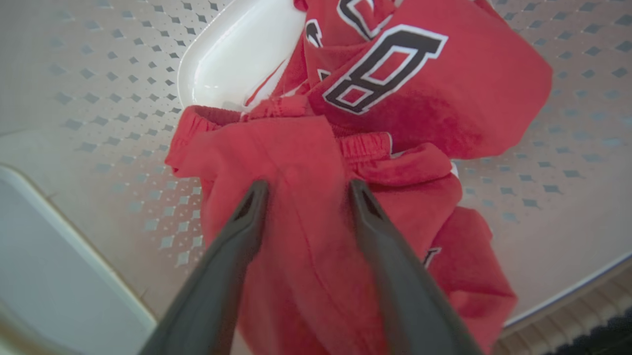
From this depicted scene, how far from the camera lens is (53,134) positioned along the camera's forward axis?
103 mm

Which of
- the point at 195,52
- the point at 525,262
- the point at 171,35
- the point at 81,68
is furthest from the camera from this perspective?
the point at 195,52

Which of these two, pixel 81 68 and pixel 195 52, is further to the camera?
pixel 195 52

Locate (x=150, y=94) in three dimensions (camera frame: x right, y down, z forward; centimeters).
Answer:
(-11.4, -5.2, 16.2)

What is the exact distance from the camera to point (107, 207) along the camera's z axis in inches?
4.42

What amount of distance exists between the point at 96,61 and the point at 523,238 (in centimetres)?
22.9

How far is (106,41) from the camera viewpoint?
0.418 feet

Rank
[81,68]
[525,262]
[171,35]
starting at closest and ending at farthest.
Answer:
[525,262]
[81,68]
[171,35]

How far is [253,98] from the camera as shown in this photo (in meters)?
0.210

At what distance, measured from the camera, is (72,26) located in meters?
0.108

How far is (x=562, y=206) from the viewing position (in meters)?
0.100

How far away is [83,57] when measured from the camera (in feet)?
0.385

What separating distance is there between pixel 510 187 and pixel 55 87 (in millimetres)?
230

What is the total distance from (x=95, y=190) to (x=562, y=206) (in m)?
0.213

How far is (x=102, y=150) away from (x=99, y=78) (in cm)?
4.2

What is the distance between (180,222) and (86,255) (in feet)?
0.157

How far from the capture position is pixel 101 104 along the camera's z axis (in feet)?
0.422

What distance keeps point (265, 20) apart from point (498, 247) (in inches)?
8.53

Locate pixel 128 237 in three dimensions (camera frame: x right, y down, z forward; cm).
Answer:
(-9.1, 3.3, 11.3)

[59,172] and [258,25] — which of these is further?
[258,25]

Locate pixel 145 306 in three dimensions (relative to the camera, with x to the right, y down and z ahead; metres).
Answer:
(-0.075, 0.060, 0.103)

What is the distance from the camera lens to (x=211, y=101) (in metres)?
0.210

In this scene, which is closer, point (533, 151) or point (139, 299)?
point (139, 299)
